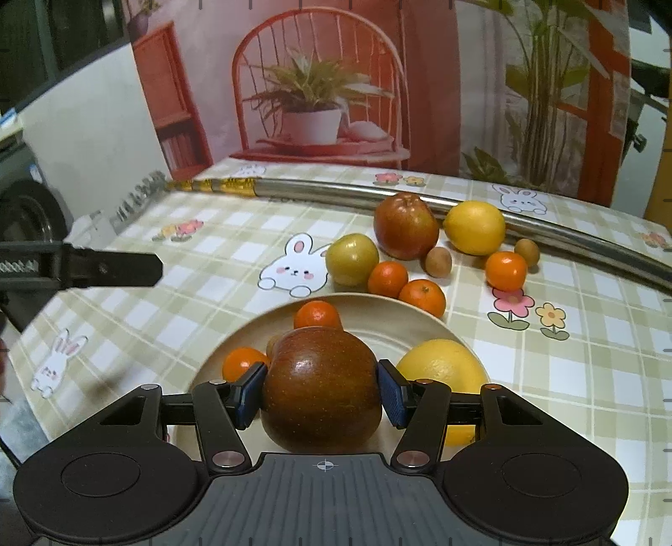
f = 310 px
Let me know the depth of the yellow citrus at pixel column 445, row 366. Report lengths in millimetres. 149
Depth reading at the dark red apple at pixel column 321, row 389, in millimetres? 106
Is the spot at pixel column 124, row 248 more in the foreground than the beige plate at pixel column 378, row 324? no
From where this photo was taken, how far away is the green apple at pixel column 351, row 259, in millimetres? 255
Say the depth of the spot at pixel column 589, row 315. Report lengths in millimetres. 208
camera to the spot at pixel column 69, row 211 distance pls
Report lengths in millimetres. 1107
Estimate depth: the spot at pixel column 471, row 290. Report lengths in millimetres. 257
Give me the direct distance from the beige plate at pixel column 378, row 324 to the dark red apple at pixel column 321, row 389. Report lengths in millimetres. 129
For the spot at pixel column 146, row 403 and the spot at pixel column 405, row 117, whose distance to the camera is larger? spot at pixel column 405, row 117
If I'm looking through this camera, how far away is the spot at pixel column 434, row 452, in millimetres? 59
